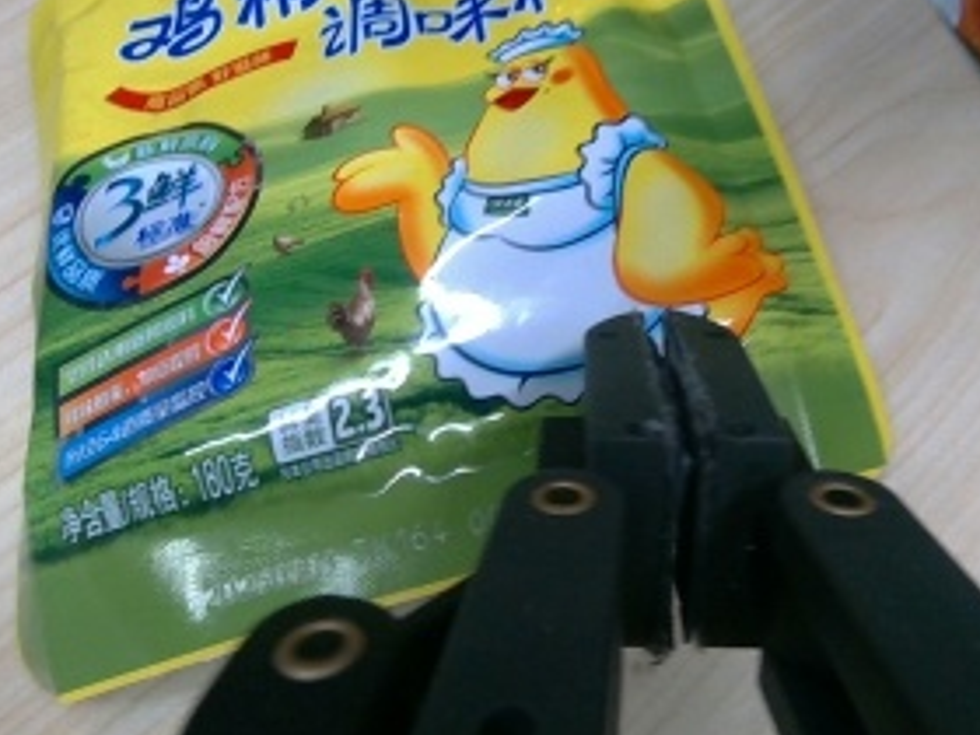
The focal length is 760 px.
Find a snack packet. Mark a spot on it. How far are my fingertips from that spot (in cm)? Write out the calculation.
Where the fingertips would meet: at (656, 372), depth: about 11.2 cm
Snack packet: at (411, 141), depth: about 13.5 cm
Ahead = object depth - fingertip depth = 13.5 - 11.2 = 2.3 cm
Right of the fingertips: about -4.2 cm
Down from the fingertips: about -4.0 cm
Total distance = sqrt(ahead^2 + right^2 + down^2) = sqrt(2.3^2 + (-4.2)^2 + (-4.0)^2) = 6.2 cm
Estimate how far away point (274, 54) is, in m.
0.15
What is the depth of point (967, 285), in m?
0.14
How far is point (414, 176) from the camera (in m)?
0.13
